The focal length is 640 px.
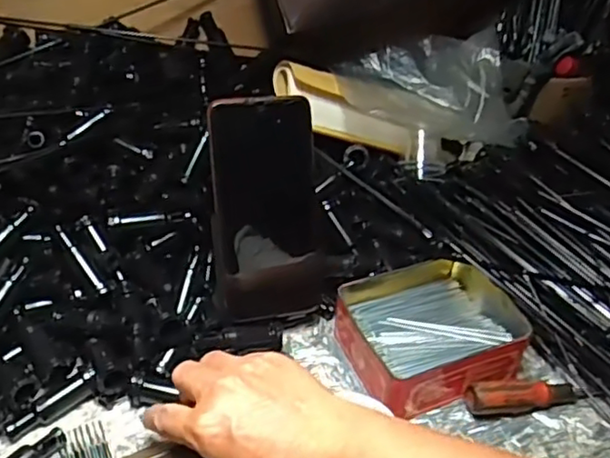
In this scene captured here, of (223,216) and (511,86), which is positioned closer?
(223,216)

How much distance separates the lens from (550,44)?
71.8cm

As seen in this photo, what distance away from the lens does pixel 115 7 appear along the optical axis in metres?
0.65

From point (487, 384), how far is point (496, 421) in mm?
29

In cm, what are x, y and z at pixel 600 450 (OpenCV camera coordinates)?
(20.6, 15.4, 44.9)

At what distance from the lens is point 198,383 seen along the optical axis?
379mm

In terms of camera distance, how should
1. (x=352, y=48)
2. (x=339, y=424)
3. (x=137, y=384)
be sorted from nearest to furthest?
(x=339, y=424)
(x=137, y=384)
(x=352, y=48)

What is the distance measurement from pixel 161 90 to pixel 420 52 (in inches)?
11.92

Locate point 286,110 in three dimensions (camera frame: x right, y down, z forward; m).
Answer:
(-0.014, -0.088, 0.477)

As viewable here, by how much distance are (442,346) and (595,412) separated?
11.8 cm

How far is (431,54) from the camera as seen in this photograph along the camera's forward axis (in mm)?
719

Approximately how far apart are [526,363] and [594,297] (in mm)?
74

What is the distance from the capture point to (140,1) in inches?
25.60

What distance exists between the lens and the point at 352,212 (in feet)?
1.89

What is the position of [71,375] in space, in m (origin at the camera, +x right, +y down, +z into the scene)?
(-0.168, 0.105, 0.462)

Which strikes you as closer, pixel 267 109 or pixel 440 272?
pixel 267 109

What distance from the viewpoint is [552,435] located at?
458 millimetres

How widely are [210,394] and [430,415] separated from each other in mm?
181

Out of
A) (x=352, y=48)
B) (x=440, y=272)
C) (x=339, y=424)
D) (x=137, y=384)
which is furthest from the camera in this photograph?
(x=352, y=48)

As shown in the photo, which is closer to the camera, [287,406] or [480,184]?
[287,406]

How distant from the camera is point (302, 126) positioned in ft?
1.59

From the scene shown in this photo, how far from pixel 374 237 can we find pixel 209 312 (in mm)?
153

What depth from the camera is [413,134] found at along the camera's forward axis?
0.65m
